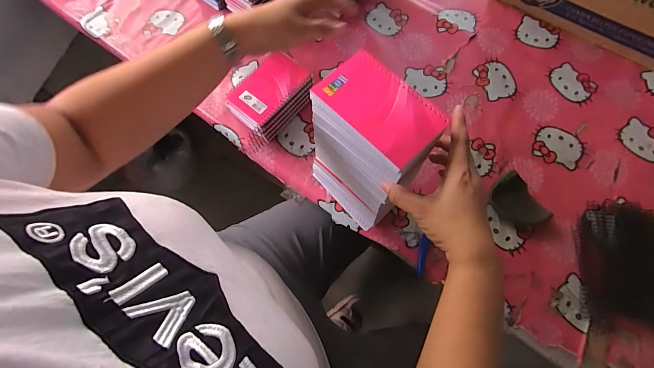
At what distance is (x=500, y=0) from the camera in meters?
0.682

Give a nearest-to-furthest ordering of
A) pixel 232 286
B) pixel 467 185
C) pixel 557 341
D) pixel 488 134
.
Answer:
pixel 232 286 → pixel 467 185 → pixel 557 341 → pixel 488 134

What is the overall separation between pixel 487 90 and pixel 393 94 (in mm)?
351

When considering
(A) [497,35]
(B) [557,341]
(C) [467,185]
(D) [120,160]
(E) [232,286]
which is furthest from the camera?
(A) [497,35]

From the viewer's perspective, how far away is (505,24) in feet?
2.183

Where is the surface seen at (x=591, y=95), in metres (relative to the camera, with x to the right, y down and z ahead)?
(0.479, -0.160, 0.601)

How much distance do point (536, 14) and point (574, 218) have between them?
0.413 metres

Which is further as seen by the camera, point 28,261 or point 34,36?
point 34,36

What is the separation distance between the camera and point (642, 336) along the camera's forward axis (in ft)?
1.513

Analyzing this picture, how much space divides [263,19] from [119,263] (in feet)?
0.951

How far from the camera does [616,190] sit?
1.772 feet

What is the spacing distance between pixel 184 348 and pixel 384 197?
282mm

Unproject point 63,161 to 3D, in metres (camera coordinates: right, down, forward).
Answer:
(-0.275, -0.023, 0.347)

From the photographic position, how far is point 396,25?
678mm

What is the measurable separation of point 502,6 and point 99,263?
806 millimetres

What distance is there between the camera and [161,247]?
245 millimetres

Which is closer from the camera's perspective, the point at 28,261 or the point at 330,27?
the point at 28,261

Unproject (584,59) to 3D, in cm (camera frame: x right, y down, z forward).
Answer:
(48.8, -23.6, 63.0)

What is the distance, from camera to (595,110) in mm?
590

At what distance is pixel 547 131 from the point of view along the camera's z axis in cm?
58.2

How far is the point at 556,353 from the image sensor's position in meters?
0.463

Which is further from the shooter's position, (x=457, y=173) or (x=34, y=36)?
(x=34, y=36)

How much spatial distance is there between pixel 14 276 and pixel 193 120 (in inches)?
46.63
